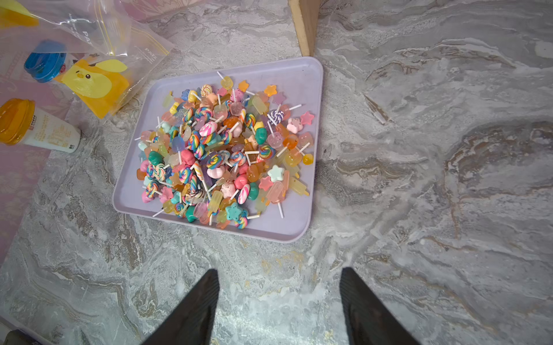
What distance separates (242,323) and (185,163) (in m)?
0.219

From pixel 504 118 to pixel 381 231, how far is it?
0.593 ft

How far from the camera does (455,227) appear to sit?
0.206 meters

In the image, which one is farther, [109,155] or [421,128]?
[109,155]

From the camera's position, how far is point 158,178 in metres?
0.326

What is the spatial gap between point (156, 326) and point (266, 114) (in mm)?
341

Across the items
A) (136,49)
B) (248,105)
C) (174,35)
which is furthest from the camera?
(174,35)

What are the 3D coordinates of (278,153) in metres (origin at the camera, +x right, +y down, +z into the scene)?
(0.002, -0.021, 0.284)

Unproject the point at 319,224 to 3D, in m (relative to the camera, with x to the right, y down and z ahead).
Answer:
(0.056, 0.067, 0.250)

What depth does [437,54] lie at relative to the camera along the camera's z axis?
0.261m

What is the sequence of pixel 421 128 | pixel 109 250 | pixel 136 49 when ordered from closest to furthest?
pixel 421 128 → pixel 109 250 → pixel 136 49

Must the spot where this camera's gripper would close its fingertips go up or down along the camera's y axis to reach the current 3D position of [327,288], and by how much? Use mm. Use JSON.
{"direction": "down", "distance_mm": 81}

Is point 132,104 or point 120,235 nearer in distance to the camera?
point 120,235

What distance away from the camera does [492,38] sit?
0.801ft

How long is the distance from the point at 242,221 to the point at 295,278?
0.096 m

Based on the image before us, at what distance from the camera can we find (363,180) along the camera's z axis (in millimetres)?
248

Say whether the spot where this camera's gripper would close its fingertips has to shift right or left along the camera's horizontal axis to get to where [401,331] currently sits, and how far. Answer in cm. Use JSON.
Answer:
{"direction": "right", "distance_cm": 3.8}

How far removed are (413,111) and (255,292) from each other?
0.987 feet

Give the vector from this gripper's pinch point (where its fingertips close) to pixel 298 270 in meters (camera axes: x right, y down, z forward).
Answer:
(0.027, 0.068, 0.149)

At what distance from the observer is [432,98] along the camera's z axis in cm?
24.8

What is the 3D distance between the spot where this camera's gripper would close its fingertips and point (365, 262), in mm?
171

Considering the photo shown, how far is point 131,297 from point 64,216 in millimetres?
274

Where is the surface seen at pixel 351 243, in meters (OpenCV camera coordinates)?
(0.090, 0.083, 0.233)

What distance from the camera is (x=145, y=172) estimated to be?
0.359 metres

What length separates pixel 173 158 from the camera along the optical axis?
0.296 m

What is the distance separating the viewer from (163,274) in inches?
12.04

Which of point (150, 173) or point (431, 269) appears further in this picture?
point (150, 173)
